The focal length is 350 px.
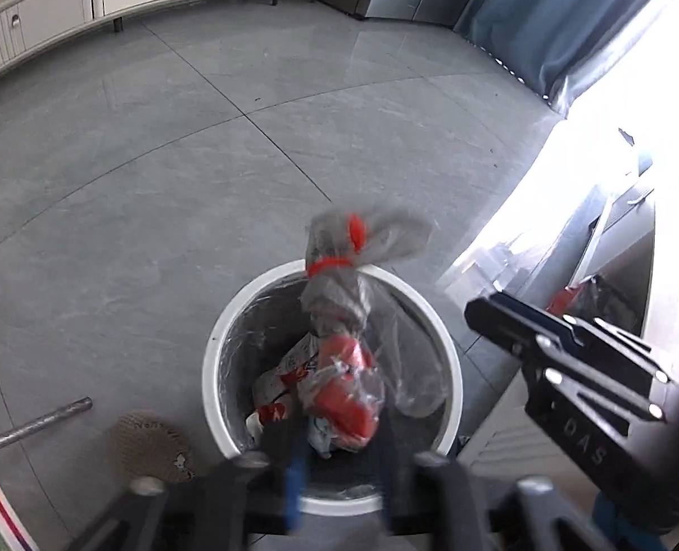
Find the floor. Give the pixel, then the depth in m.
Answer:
(120,206), 0.610 m

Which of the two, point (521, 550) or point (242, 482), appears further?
point (242, 482)

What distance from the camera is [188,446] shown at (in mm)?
415

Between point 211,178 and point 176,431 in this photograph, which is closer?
point 176,431

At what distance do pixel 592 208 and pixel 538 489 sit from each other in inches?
59.94

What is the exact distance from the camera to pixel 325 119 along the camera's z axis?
35.32 inches

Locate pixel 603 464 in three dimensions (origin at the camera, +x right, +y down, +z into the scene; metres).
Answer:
(0.082, 0.056, 0.071)

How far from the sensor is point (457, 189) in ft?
2.93

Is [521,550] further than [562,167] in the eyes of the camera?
No

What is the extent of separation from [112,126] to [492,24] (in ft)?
7.01

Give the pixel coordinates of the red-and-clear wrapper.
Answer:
(345, 369)

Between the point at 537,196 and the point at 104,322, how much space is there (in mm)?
1254

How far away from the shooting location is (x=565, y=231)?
985 mm

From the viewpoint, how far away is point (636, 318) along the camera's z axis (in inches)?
19.75

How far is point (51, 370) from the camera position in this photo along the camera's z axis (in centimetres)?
42.4

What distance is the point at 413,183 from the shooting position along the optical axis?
852 millimetres

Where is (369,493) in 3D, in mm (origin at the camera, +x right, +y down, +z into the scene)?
(26, 190, 258)

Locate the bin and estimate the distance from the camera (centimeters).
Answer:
(227, 329), 29.1 centimeters

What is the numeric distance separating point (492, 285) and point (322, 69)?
0.90 metres

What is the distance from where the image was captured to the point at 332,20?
1363 millimetres
